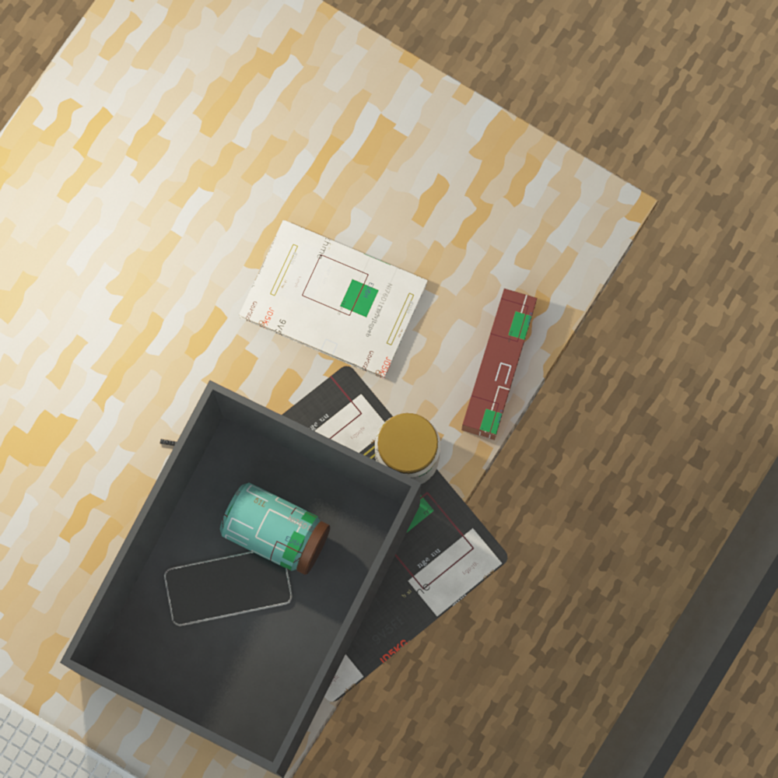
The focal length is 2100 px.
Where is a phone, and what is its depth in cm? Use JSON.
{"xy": [226, 587], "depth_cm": 277.2}
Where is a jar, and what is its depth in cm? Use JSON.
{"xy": [274, 528], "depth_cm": 271.4}
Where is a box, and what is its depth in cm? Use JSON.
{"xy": [499, 364], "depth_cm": 281.2}
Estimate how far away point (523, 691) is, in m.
3.52
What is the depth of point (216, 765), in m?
2.73
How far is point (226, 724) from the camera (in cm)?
274.0
